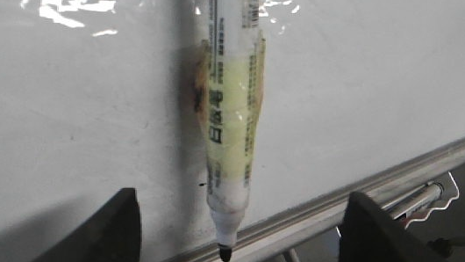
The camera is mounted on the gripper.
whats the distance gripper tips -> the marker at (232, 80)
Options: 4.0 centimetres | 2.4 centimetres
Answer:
4.0 centimetres
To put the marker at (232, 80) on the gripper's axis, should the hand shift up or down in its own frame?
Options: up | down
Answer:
up
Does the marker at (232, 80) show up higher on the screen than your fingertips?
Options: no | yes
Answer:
yes
